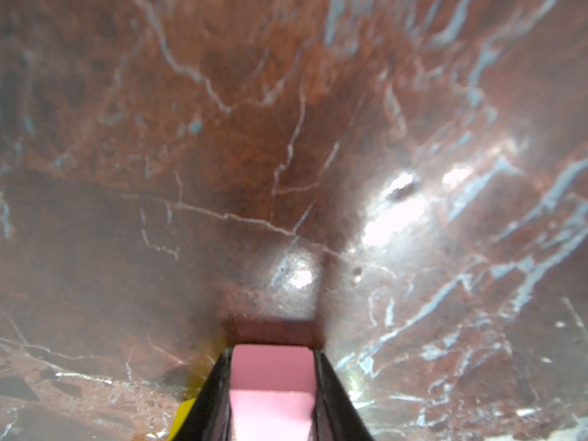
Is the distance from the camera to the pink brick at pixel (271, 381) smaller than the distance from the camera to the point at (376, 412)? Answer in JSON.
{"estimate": true}
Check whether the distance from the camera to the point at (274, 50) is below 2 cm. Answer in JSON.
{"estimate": false}
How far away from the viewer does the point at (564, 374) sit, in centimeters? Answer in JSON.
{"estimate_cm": 10.0}
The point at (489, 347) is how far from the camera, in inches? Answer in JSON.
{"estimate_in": 3.7}
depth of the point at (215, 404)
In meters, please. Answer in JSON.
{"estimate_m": 0.067}
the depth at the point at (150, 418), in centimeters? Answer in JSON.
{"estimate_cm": 14.0}
